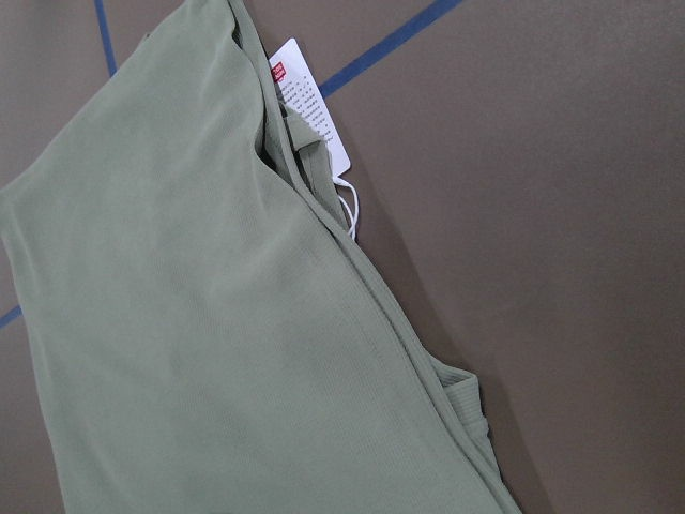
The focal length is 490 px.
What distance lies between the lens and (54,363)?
0.428 meters

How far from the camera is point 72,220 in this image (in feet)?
1.420

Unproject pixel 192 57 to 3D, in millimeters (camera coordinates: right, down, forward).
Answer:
(-112, -147, 367)

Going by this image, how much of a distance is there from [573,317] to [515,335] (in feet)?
0.087

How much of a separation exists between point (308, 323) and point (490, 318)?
4.13 inches

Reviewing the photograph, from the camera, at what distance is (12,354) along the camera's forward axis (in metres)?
0.471

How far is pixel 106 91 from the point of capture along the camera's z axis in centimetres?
42.1

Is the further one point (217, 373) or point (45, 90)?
point (45, 90)

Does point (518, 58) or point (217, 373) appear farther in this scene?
point (217, 373)

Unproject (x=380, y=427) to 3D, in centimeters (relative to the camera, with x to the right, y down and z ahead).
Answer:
(1.9, 9.1, 26.0)

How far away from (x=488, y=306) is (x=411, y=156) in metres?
0.089

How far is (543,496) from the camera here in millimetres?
219

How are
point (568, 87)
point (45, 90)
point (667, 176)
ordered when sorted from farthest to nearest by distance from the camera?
point (45, 90) > point (568, 87) > point (667, 176)

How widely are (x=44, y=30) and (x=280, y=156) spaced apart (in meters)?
0.364

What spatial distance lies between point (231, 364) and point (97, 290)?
0.160 metres

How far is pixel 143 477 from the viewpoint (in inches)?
13.91

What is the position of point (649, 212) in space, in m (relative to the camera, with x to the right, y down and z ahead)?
(0.128, -0.018, 0.207)

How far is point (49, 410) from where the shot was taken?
42.3cm

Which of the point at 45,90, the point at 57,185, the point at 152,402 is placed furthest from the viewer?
the point at 45,90

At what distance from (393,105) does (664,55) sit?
0.416ft

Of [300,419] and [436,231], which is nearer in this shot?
[436,231]

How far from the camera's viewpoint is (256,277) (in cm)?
31.3

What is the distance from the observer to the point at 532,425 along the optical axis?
22.4 cm
